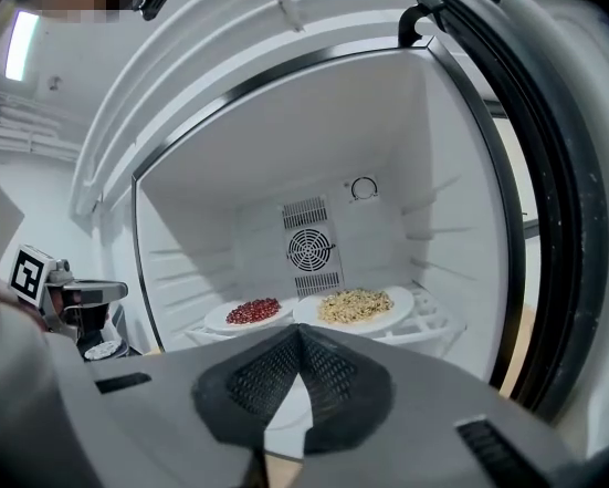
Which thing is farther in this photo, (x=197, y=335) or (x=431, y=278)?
(x=197, y=335)

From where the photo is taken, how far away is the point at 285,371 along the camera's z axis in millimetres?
85

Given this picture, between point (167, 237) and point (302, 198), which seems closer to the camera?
point (167, 237)

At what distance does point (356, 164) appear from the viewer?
27.1 cm

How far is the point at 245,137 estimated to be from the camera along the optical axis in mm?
161

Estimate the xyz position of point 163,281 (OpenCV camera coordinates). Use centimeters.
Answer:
(-20.8, 5.6, 19.9)

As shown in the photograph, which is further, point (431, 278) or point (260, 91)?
point (431, 278)

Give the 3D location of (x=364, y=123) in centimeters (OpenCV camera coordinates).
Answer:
(6.8, -13.6, 15.8)

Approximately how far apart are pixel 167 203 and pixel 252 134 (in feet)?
0.603

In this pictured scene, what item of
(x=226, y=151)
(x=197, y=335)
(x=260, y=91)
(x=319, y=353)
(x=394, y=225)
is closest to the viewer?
(x=319, y=353)

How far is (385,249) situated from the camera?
0.276 meters

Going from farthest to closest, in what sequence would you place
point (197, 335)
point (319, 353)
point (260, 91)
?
point (197, 335), point (260, 91), point (319, 353)

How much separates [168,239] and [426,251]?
0.366 metres

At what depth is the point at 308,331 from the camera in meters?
0.094

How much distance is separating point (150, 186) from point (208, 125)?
0.148m

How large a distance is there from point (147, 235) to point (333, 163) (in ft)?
1.017

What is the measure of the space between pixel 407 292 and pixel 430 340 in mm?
85

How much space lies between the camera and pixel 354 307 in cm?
19.5

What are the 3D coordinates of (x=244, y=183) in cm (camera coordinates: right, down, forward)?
(-10.6, -10.9, 27.8)

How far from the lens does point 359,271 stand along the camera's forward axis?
0.292 metres

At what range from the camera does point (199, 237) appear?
277 millimetres

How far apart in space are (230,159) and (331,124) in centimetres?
13.4

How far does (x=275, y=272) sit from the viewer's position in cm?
34.1
